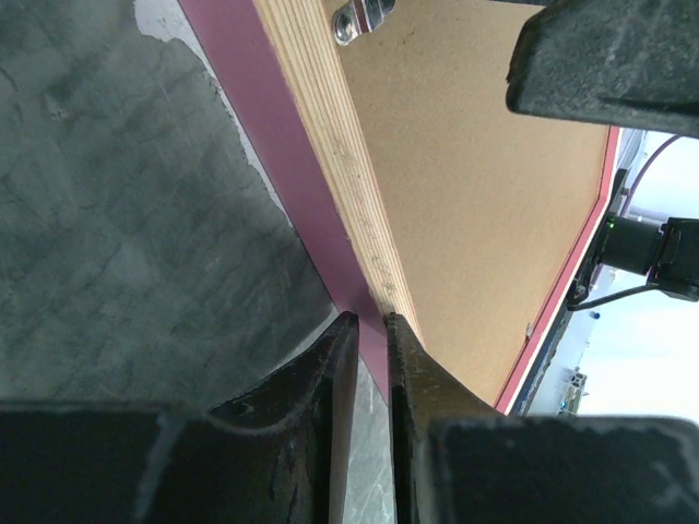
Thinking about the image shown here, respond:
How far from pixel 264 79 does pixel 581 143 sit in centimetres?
31.3

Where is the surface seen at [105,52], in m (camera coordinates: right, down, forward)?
(-0.040, -0.034, 0.080)

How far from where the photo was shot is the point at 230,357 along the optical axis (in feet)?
0.41

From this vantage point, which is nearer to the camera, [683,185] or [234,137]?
[234,137]

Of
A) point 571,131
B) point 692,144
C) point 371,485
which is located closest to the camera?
point 371,485

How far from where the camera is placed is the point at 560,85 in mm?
64

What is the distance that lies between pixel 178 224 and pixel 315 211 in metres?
0.03

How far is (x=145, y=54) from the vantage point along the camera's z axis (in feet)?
0.28

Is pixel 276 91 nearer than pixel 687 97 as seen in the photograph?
No

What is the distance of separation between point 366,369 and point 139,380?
99 mm

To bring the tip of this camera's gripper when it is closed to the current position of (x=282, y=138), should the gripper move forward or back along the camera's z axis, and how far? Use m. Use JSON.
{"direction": "back", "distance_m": 0.047}

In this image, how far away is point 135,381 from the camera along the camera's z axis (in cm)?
10.4

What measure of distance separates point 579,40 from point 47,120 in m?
0.08

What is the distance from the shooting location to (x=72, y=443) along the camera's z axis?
3.4cm

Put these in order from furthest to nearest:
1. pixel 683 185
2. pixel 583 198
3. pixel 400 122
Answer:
pixel 683 185 > pixel 583 198 > pixel 400 122

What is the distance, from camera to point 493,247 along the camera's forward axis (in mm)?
245

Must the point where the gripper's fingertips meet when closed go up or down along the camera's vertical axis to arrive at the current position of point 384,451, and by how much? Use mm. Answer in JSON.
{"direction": "down", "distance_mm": 74}

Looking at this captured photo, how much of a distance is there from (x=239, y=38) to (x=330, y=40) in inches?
0.66

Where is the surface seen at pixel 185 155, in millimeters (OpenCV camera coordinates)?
(-33, -21, 97)

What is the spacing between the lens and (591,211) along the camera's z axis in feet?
1.41

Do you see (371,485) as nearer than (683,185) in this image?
Yes

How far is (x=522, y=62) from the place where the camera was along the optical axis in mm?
63

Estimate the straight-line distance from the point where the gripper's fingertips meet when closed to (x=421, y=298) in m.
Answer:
0.05

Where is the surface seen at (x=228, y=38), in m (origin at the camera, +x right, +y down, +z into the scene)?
(-0.022, -0.041, 0.088)

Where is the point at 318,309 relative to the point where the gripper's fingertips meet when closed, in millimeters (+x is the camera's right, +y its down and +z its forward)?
(-16, -4, 0)

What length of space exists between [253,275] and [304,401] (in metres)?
0.05

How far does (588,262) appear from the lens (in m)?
0.53
